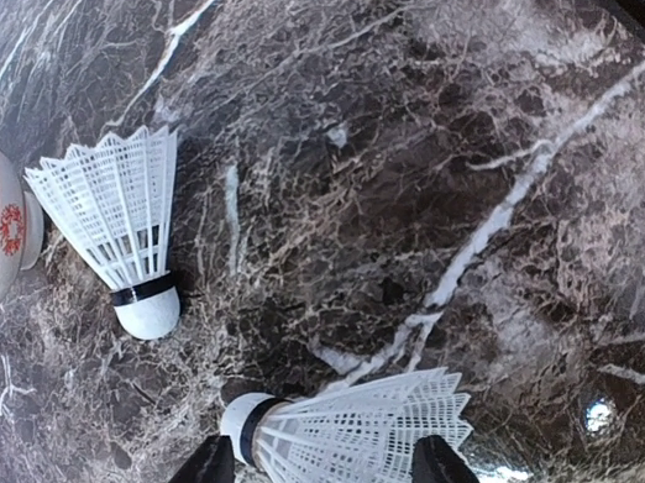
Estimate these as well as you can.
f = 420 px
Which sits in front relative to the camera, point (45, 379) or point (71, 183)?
Point (71, 183).

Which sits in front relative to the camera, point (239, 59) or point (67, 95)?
Point (239, 59).

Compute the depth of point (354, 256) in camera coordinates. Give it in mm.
~139 mm.

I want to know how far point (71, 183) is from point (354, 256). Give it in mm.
~100 mm.

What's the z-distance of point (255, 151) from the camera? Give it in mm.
~156 mm.

